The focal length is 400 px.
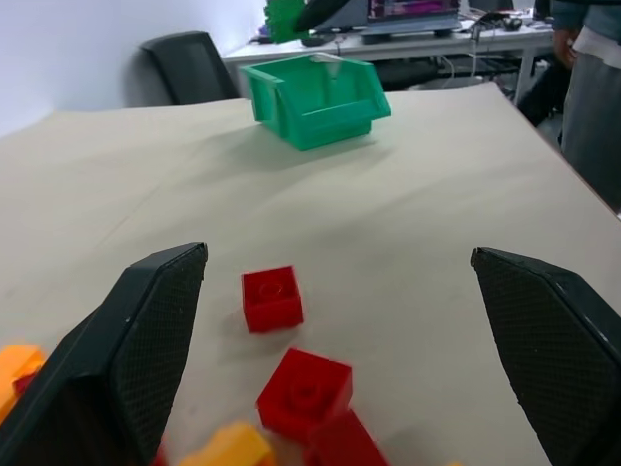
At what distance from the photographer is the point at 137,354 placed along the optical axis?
0.209 feet

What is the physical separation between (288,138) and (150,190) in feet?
0.617

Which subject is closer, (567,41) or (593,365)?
(593,365)

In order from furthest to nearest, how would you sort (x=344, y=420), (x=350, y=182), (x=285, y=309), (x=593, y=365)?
(x=350, y=182) → (x=285, y=309) → (x=344, y=420) → (x=593, y=365)

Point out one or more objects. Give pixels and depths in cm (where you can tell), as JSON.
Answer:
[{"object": "person", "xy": [603, 93], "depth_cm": 86.2}, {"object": "teal bin", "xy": [313, 98]}, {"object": "green block", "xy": [285, 15]}]

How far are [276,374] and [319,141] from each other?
365mm

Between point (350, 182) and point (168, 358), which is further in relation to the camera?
point (350, 182)

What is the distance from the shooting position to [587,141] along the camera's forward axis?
2.956ft

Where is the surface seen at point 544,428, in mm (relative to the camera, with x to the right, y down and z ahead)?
(44, 37, 73)

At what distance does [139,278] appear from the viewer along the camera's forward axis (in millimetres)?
74

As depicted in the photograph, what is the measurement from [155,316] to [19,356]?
0.186 metres

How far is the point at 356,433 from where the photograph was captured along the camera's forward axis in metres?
0.155

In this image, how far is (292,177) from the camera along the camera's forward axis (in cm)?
43.6

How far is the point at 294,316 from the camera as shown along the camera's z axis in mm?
237

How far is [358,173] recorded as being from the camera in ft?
1.405

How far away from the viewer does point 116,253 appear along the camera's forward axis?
0.336 m

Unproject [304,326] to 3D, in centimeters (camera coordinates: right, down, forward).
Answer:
(-0.4, 5.7, 23.9)

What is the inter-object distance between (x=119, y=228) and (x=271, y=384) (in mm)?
264
